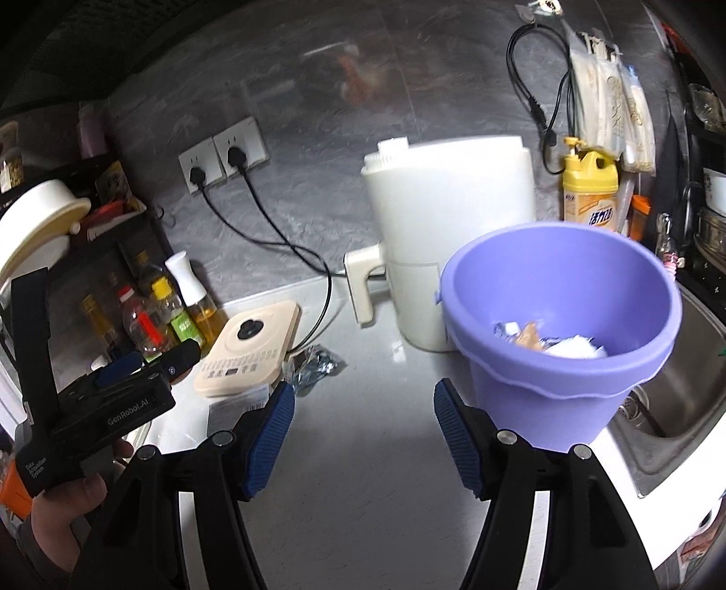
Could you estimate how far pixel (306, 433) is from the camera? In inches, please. I'd say 12.2in.
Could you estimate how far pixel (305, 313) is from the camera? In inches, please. I'd say 21.4in.
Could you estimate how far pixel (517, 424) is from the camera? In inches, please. I'd say 6.8in.
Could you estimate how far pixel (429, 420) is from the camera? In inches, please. I'd say 11.2in.
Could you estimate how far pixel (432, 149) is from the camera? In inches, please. I'd say 8.7in.
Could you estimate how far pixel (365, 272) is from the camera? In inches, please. I'd say 15.0in.
